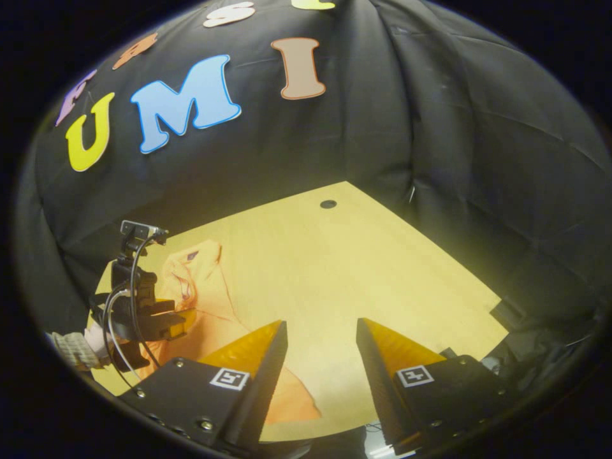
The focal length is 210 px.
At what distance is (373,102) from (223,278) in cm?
71.0

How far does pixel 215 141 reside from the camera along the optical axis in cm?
51.4

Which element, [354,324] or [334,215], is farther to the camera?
[334,215]

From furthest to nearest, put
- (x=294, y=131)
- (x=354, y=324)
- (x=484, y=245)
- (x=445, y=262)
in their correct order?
(x=294, y=131)
(x=484, y=245)
(x=445, y=262)
(x=354, y=324)

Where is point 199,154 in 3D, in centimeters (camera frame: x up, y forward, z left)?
(25.7, 52.0, 32.7)

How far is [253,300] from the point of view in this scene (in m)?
0.35

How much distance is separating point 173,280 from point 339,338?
43.1 cm

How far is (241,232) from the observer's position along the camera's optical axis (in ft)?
1.90

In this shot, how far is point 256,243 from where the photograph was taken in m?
0.51

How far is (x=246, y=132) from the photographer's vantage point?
53.0 centimetres

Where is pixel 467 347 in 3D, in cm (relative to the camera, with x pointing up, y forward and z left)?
(-18.7, 16.9, -22.2)

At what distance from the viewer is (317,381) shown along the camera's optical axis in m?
0.20

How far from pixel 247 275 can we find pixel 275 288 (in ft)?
0.27

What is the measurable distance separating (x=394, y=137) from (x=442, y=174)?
0.21 metres

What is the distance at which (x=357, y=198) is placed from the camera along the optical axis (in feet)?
2.00

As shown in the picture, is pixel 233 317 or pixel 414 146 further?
pixel 414 146

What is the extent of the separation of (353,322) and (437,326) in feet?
0.42

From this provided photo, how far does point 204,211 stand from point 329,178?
0.47m

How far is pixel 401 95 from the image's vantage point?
1.487ft

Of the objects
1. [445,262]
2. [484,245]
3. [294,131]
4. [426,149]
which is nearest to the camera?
[445,262]

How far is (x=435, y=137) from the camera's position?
0.44 meters

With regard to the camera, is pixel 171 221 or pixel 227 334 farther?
pixel 171 221

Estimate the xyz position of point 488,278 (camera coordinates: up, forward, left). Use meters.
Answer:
(-0.165, 0.410, -0.539)
